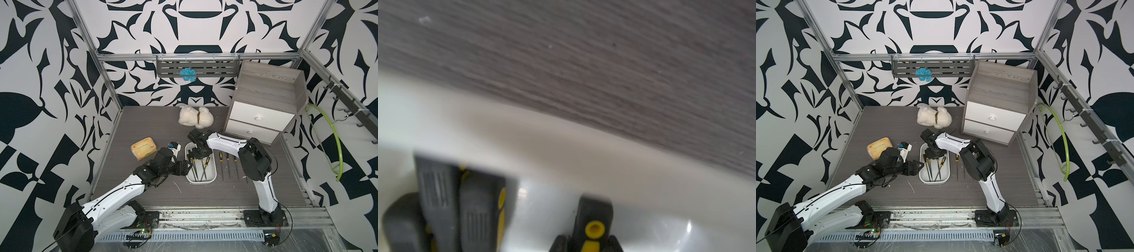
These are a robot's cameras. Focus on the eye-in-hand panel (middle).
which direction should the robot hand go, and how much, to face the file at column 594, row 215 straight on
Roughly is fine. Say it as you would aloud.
right zero inches, then up one inch
